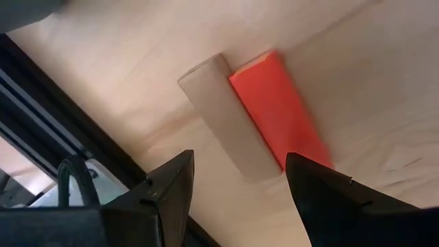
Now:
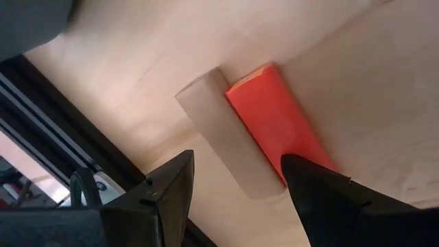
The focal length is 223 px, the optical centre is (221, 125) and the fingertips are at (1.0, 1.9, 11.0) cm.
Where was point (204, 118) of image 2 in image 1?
[206, 102]
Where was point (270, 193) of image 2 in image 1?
[267, 177]
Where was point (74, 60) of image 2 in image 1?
[66, 42]
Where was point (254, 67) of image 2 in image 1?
[256, 54]
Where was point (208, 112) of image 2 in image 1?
[211, 96]
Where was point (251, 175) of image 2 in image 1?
[251, 158]
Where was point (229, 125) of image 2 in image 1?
[231, 109]
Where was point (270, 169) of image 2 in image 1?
[268, 152]
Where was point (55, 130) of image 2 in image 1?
[47, 119]
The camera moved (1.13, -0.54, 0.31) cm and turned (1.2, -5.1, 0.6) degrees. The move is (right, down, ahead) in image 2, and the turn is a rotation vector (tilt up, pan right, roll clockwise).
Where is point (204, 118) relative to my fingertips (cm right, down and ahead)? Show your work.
In image 1: (206, 102)
Lens distortion: small
With the camera's turn undone = (206, 102) rotated by (-1.2, 5.1, -0.6) degrees = (226, 107)
Disparity in x = 226 - 204 = 22 px
Pixels from centre = 226 - 221 = 5 px
Depth = (focal length * move right - pixels from centre * move ahead) / disparity = (223 * 1.13 - 5 * 0.31) / 22 = (251.99 - 1.55) / 22 = 250.44 / 22 = 11.4 cm
Right of the camera = (x - centre x) * depth / focal length = (204 - 221) * 11.4 / 223 = -0.9 cm
Down from the camera = (y - centre y) * depth / focal length = (118 - 125) * 11.4 / 223 = -0.4 cm
Offset = (right, down, depth) - fingertips = (-0.9, -0.4, 11.4) - (1.0, 1.9, 11.0) = (-1.9, -2.3, 0.4) cm
Between the fingers? no
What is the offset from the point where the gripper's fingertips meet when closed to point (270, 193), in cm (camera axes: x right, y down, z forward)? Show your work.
In image 1: (267, 177)
Lens distortion: small
With the camera's turn undone = (267, 177) rotated by (-1.2, 5.1, -0.6) degrees = (289, 183)
Disparity in x = 289 - 270 = 19 px
Pixels from centre = 289 - 221 = 68 px
Depth = (focal length * move right - pixels from centre * move ahead) / disparity = (223 * 1.13 - 68 * 0.31) / 19 = (251.99 - 21.08) / 19 = 230.91 / 19 = 12.2 cm
Right of the camera = (x - centre x) * depth / focal length = (270 - 221) * 12.2 / 223 = 2.7 cm
Down from the camera = (y - centre y) * depth / focal length = (193 - 125) * 12.2 / 223 = 3.7 cm
Offset = (right, down, depth) - fingertips = (2.7, 3.7, 12.2) - (1.0, 1.9, 11.0) = (1.7, 1.8, 1.2) cm
Between the fingers? no
